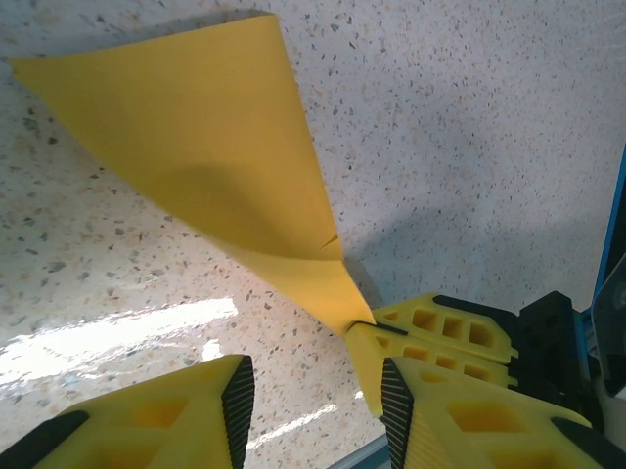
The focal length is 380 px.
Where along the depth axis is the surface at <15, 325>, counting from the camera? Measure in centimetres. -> Roughly 11.2 cm from the viewpoint.
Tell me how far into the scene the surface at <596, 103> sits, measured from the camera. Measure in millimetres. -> Looks like 377 mm.
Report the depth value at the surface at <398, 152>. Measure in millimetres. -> The depth is 204 mm.
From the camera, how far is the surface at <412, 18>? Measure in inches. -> 7.5 in, roughly.
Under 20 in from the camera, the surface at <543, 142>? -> Yes.
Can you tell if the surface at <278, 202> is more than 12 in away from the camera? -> No.
